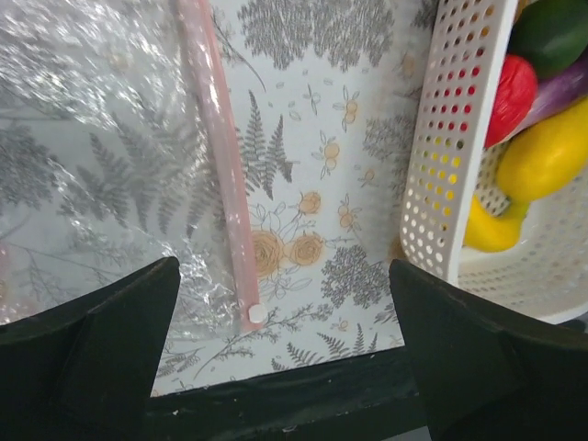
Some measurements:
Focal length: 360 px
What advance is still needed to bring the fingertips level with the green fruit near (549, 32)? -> Around 19 centimeters
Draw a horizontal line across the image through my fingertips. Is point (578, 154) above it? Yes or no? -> Yes
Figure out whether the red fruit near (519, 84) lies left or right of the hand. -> Right
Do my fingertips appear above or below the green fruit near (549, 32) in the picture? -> Below
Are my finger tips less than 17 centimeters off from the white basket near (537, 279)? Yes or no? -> No
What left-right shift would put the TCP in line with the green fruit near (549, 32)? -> 19 centimeters to the right
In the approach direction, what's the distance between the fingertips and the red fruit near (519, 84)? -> Around 15 centimeters
